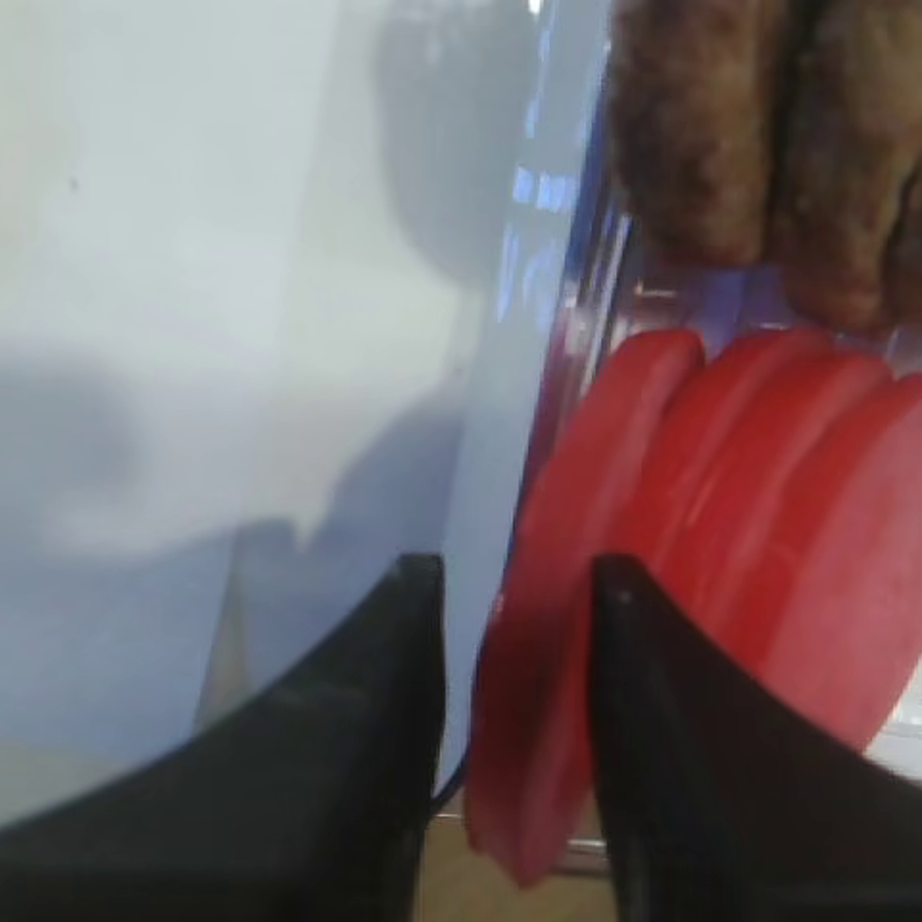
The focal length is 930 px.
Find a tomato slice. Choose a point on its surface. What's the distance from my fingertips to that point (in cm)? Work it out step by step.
Where the fingertips would meet: pixel (520, 623), depth ≈ 12.2 cm
Tomato slice: pixel (529, 759), depth ≈ 11.7 cm
Ahead = object depth - fingertip depth = 11.7 - 12.2 = -0.5 cm
Right of the fingertips ≈ 0.1 cm
Down from the fingertips ≈ 1.6 cm
Straight-line distance = √(ahead² + right² + down²) = √((-0.5)² + 0.1² + 1.6²) = 1.7 cm
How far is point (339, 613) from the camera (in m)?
0.179
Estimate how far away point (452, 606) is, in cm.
18.1
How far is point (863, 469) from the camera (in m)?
0.138
